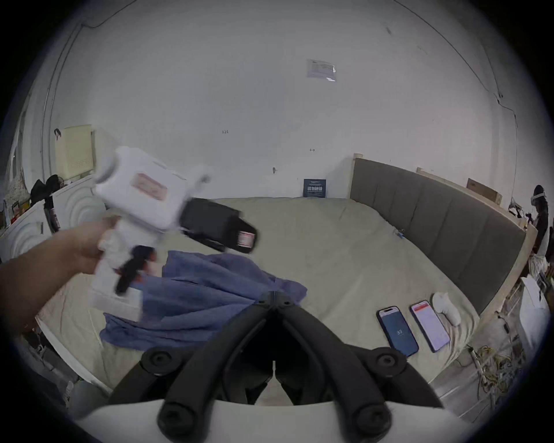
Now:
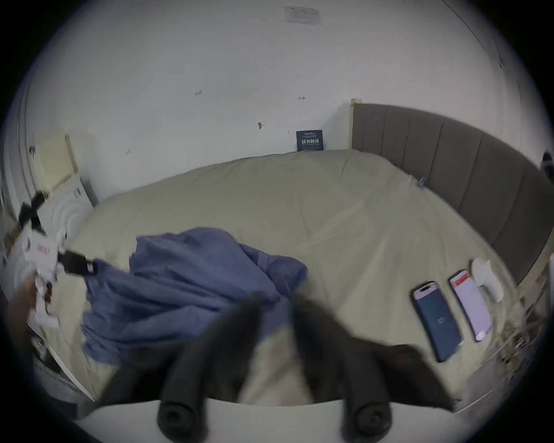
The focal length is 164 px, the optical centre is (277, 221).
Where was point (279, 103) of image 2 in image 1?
[292, 152]
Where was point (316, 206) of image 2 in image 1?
[316, 247]
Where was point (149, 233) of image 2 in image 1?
[180, 250]
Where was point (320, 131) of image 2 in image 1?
[324, 181]
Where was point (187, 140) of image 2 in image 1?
[209, 171]
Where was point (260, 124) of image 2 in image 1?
[274, 169]
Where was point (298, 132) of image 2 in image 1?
[305, 180]
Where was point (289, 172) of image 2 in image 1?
[296, 217]
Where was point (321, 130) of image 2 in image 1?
[325, 179]
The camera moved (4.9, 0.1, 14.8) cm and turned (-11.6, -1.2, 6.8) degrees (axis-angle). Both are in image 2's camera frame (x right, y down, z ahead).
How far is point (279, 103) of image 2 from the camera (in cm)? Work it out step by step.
In image 1: (292, 152)
Lens distortion: too large to triangulate
Depth ≈ 81.6 cm
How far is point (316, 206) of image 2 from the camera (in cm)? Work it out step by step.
In image 1: (316, 247)
Lens distortion: small
With the camera's turn undone = (316, 247) rotated by (11.6, 1.2, -6.8) degrees = (320, 209)
Shift in x = 320 − 316 = 4 px, too small to triangulate
Depth ≈ 42.7 cm
